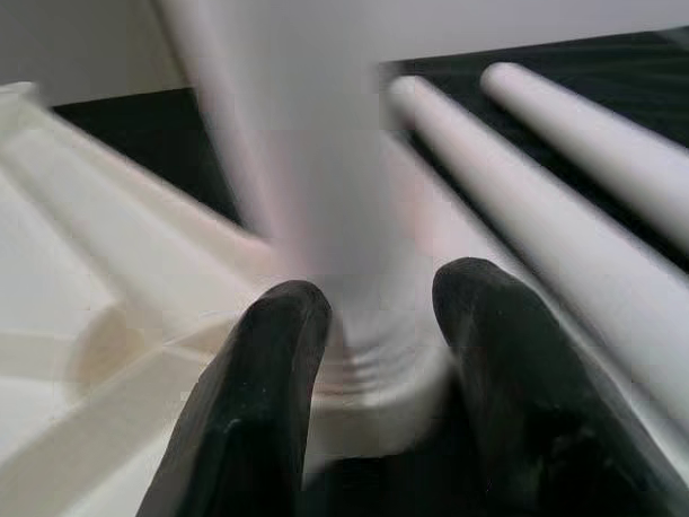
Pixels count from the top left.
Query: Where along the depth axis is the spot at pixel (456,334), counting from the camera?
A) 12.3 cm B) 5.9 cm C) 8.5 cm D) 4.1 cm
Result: C
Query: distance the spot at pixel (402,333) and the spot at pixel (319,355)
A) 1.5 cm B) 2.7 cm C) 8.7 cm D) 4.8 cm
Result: B
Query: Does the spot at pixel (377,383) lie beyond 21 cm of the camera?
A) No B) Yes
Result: A
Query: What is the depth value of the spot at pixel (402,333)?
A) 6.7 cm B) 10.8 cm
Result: B
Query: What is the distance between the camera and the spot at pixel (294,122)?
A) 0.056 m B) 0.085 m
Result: B
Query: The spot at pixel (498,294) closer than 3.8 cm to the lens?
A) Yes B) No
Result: B
